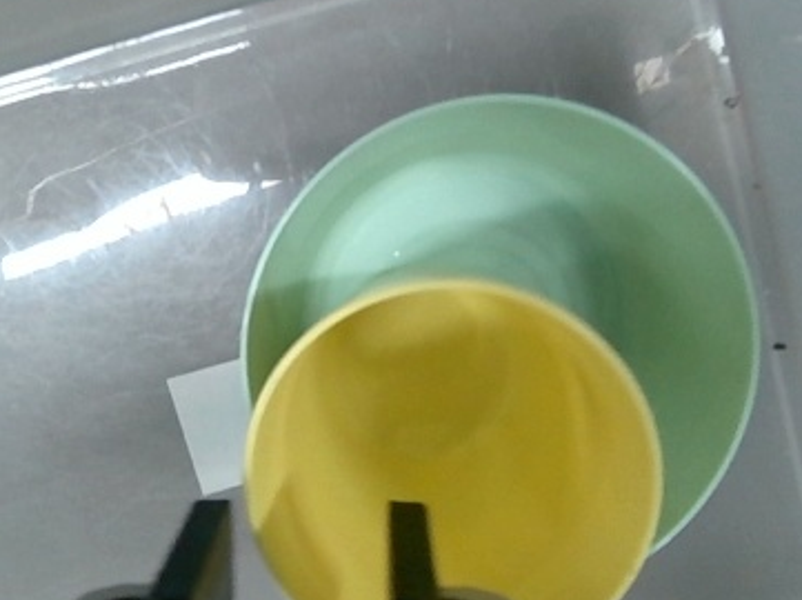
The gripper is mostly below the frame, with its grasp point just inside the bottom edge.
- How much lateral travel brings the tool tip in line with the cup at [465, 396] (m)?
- 0.039 meters to the right
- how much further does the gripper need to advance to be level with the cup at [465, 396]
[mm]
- roughly 70 millimeters
